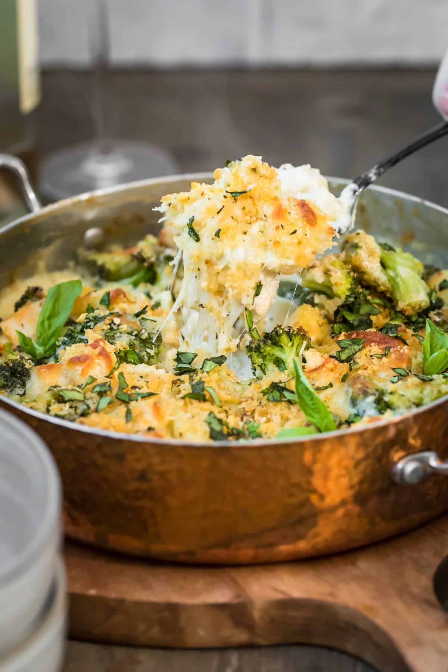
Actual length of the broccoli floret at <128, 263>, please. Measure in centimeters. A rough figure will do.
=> ~6 cm
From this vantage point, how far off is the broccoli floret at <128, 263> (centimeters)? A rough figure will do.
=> ~84 cm
